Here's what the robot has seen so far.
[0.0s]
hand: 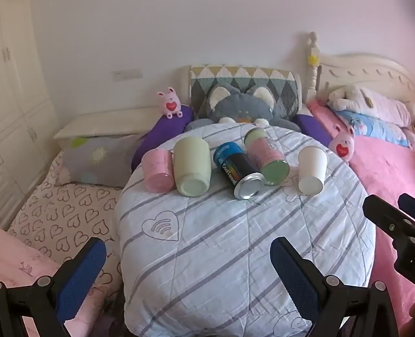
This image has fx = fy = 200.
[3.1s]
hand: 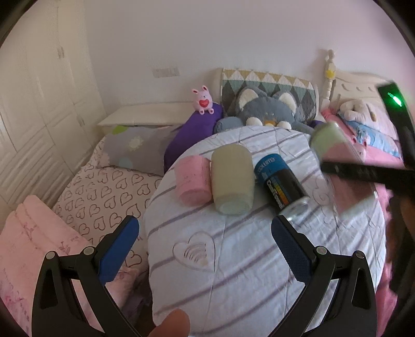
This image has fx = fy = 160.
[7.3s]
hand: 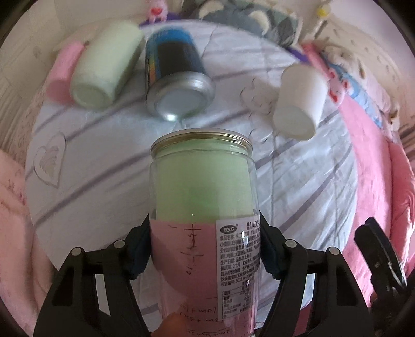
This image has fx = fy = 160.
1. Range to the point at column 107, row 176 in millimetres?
128 millimeters.
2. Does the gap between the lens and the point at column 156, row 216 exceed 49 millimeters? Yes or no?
Yes.
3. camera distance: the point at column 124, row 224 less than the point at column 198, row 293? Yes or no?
No.
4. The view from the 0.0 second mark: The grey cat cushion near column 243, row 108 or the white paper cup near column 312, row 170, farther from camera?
The grey cat cushion.
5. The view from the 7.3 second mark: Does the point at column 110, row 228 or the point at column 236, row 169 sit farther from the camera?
The point at column 110, row 228.
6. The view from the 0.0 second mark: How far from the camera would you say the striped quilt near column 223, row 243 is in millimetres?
288 millimeters.
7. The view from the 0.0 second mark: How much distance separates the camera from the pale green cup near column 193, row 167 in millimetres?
351 millimeters.
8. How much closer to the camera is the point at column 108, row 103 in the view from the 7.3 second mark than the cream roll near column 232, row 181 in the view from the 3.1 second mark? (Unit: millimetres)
96 millimeters.
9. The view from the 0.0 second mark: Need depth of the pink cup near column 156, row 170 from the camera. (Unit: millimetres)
357 millimeters.
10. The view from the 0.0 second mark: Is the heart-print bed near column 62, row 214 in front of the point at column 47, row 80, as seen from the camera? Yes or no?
Yes.
